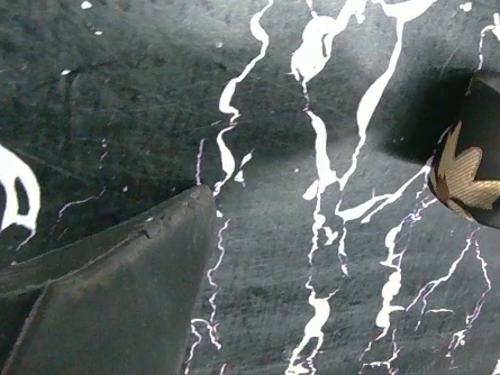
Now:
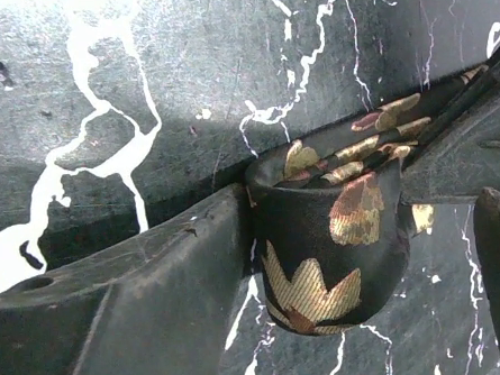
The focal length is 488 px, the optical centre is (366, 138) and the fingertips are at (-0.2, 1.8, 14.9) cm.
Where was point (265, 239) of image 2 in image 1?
[459, 121]
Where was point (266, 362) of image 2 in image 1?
[406, 234]
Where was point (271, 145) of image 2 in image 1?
[495, 60]
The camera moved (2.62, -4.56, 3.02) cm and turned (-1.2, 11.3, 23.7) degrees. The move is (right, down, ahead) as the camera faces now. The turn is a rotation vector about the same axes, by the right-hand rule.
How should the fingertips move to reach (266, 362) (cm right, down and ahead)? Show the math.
Same point in image 1: (406, 234)
Lens distortion: small
Corrected for the turn = (406, 234) rotated by (1.2, -11.3, -23.7) degrees = (345, 219)
Shift in y = 219 - 362 = -143 px
Pixels from centre = 219 - 138 = 81 px
Depth = (focal length × move down - pixels from centre × move ahead) / shift = (488 × (-4.56) - 81 × 3.02) / (-143) = (-2225.28 - 244.62) / (-143) = -2469.9 / (-143) = 17.3 cm
Right of the camera = (x - centre x) × depth / focal length = (266 - 366) × 17.3 / 488 = -3.5 cm
Down from the camera = (y - centre y) × depth / focal length = (362 - 138) × 17.3 / 488 = 7.9 cm
From the fingertips = (right, down, depth) - fingertips = (-3.5, 7.9, 17.3) - (-0.2, 1.8, 14.9) = (-3.3, 6.1, 2.4) cm
Between the fingers? no
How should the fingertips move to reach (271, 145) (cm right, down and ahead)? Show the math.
Same point in image 1: (495, 60)
Lens distortion: small
Corrected for the turn = (495, 60) rotated by (1.2, -11.3, -23.7) degrees = (356, 27)
Shift in y = 27 - 145 = -118 px
Pixels from centre = 27 - 138 = -111 px
Depth = (focal length × move down - pixels from centre × move ahead) / shift = (488 × (-4.56) - (-111) × 3.02) / (-118) = (-2225.28 - (-335.22)) / (-118) = -1890.06 / (-118) = 16.0 cm
Right of the camera = (x - centre x) × depth / focal length = (271 - 366) × 16.0 / 488 = -3.1 cm
Down from the camera = (y - centre y) × depth / focal length = (145 - 138) × 16.0 / 488 = 0.2 cm
From the fingertips = (right, down, depth) - fingertips = (-3.1, 0.2, 16.0) - (-0.2, 1.8, 14.9) = (-2.9, -1.6, 1.1) cm
Between the fingers? no
